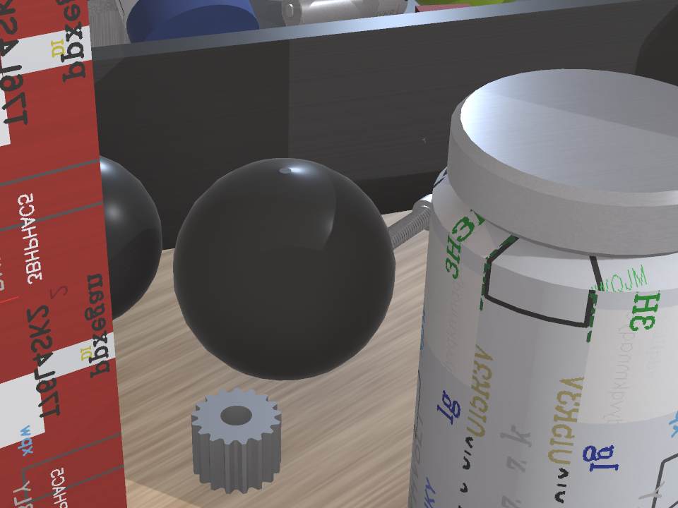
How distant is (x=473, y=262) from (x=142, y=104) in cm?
18.7

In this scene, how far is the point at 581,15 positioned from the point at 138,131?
169 millimetres

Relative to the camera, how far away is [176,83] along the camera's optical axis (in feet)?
1.362

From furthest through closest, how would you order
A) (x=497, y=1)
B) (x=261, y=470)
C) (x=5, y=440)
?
(x=497, y=1) → (x=261, y=470) → (x=5, y=440)

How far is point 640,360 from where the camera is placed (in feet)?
0.848

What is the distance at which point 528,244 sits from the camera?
0.255 m

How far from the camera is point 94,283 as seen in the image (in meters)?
0.257

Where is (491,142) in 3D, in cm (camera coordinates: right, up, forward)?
(3.2, 2.3, 25.9)

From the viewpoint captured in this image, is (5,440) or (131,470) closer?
(5,440)

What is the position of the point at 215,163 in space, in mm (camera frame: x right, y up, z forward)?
(-43, 32, 436)

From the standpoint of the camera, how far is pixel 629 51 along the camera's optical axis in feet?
1.560

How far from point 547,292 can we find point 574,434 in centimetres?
3.6

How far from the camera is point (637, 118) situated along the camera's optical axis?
272 millimetres

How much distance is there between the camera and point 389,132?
455 mm

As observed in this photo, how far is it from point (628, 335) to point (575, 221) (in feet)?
0.092

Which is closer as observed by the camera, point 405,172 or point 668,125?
point 668,125

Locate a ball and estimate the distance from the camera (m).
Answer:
(284, 269), 0.341 m

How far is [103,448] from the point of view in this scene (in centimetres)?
27.9
